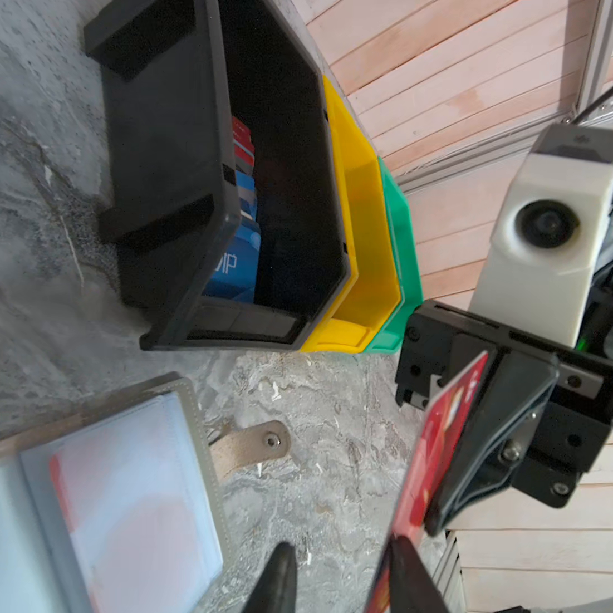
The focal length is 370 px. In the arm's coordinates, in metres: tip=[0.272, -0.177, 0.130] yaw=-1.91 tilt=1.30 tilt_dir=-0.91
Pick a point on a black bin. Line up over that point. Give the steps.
Black bin: pixel (165, 145)
Where the gripper would land: (81, 562)
Offset right in the image ≈ -0.032 m (measured parallel to the ground, though from here the point appears right of the landing spot)
Offset up in the image ≈ 0.155 m
Image right, in the arm's axes = (cos(yaw), sin(yaw)) = (cos(-1.91), sin(-1.91)) = (-0.333, -0.943)
Image up, in the arm's axes = (-sin(yaw), cos(yaw)) = (0.943, -0.333)
Move = offset right × image right + offset up × image up = -0.032 × (-0.333, -0.943) + 0.155 × (0.943, -0.333) = (0.157, -0.021) m
Goal = tip + move = (0.272, -0.177) + (0.157, -0.021) = (0.429, -0.198) m
Distance to move = √(0.157² + (-0.021)²) = 0.158 m
Already lined up (within 0.02 m)? 0.158 ≥ 0.02, so no
